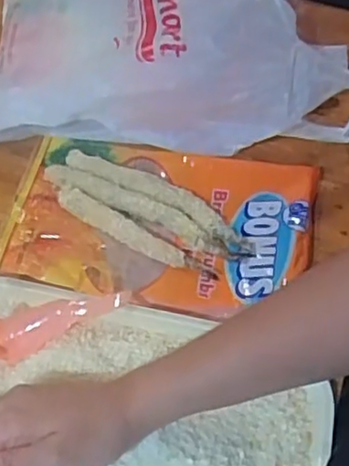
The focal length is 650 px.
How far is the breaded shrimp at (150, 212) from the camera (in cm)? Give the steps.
Edges: (53, 164), (246, 259)
Real size ≈ 18.3 cm
Size in the image = √((246 − 53)² + (259 − 164)²) = 215 px
Depth = focal length × real size / size in the image = 650 × 18.3 / 215 = 55.3 cm
